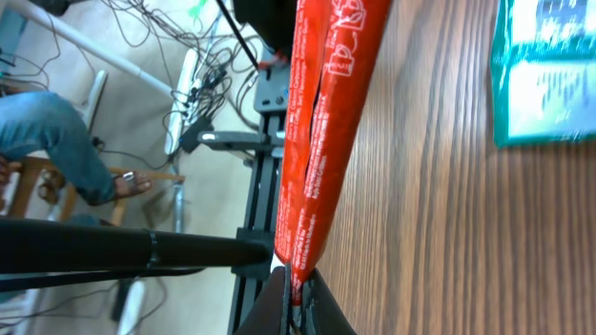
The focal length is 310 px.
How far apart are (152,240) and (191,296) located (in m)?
1.31

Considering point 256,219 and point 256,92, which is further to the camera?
point 256,92

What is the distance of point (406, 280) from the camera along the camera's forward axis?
25.9 cm

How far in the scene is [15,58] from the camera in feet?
9.44

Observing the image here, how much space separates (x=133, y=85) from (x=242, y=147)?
2024mm

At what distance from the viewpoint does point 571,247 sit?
0.22m

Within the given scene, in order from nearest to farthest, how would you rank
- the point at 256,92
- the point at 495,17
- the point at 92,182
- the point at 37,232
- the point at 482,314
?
the point at 37,232, the point at 482,314, the point at 495,17, the point at 256,92, the point at 92,182

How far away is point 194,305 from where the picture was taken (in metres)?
1.31

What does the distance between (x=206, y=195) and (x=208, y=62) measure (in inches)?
28.70

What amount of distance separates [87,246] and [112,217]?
1.39 metres

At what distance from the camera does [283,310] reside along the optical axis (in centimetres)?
6.8

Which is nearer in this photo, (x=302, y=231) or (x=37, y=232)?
(x=302, y=231)

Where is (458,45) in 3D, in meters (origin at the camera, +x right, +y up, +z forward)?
(0.151, 0.116, 0.291)

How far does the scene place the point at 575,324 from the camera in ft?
0.68

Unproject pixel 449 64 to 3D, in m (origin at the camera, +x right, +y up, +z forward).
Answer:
(0.143, 0.097, 0.291)

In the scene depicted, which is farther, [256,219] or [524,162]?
[256,219]

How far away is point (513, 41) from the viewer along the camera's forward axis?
0.835ft

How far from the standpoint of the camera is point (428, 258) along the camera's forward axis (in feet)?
0.84

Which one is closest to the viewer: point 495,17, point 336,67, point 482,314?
point 336,67

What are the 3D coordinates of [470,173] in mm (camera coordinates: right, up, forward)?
(145, -5, 259)

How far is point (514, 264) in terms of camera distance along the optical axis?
230mm

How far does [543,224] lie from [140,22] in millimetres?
2487

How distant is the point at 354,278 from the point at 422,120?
15.9cm
